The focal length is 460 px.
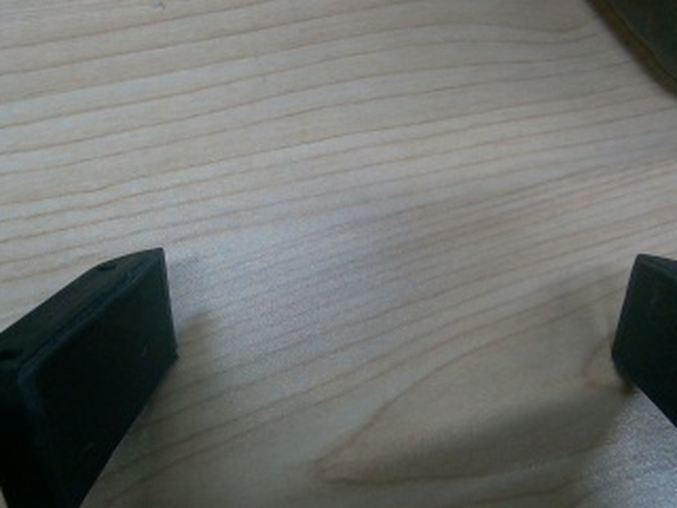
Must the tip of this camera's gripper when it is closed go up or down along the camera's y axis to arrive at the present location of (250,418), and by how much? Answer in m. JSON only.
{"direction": "down", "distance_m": 0.026}

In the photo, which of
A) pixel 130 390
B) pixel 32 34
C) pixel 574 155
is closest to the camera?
pixel 130 390

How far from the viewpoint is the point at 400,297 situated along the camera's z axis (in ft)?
0.35

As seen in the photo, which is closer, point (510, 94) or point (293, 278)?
point (293, 278)

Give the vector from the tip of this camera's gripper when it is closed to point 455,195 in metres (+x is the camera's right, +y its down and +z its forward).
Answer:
(0.017, -0.022, 0.003)

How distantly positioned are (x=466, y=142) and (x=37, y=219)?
0.11m

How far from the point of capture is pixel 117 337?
72 millimetres

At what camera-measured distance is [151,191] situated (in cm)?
11.8

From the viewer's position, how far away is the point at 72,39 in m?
0.14

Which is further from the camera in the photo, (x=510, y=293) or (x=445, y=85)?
(x=445, y=85)

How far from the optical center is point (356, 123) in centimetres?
12.6

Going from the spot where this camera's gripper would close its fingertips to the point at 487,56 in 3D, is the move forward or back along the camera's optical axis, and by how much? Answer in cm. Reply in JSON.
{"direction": "forward", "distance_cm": 2.2}

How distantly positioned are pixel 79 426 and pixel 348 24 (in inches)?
5.03

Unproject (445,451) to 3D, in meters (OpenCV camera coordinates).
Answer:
(0.022, 0.040, 0.092)

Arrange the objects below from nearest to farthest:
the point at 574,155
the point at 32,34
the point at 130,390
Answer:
1. the point at 130,390
2. the point at 574,155
3. the point at 32,34

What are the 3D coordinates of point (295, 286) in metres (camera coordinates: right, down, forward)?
(-0.010, 0.008, 0.107)

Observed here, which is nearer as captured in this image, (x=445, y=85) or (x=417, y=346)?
(x=417, y=346)

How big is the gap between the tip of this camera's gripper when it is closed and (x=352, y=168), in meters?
0.03

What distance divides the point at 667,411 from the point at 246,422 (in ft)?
0.25

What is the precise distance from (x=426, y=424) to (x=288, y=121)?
84 mm

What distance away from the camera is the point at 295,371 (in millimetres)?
99

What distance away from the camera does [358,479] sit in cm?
9.0

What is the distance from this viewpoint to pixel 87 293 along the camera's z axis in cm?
7.2

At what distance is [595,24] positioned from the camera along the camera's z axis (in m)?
0.14

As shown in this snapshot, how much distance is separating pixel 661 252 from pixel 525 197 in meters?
0.04

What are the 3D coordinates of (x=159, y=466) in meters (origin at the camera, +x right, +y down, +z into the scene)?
(-0.036, 0.042, 0.092)

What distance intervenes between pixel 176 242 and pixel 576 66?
124 mm
